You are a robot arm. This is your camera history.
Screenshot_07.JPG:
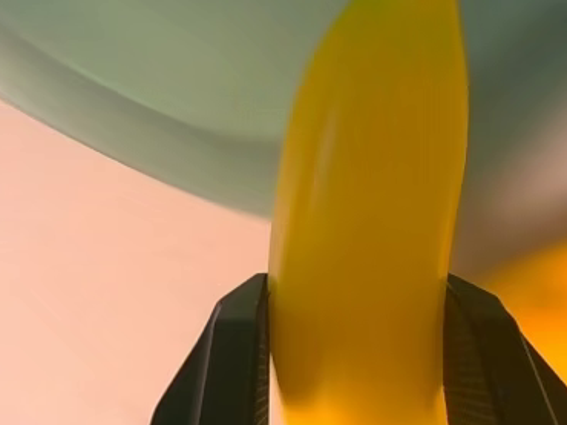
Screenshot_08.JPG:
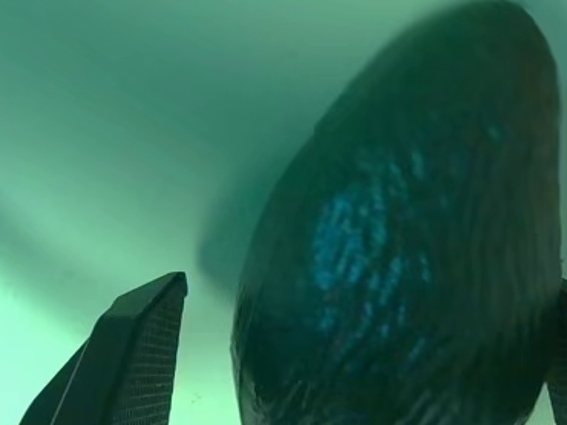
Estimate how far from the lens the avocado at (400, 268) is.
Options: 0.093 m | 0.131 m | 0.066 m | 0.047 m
0.093 m
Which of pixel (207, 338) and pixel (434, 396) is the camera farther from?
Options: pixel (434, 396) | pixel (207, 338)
pixel (207, 338)
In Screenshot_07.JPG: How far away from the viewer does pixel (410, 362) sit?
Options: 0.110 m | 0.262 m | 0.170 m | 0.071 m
0.110 m
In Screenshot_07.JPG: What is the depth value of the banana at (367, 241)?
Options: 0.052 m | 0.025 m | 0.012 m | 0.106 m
0.106 m
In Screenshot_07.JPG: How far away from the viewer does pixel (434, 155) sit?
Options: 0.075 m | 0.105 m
0.105 m
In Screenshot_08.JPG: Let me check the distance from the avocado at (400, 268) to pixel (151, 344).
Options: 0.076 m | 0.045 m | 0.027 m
0.045 m
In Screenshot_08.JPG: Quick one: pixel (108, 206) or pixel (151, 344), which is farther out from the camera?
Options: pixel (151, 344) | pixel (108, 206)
pixel (108, 206)
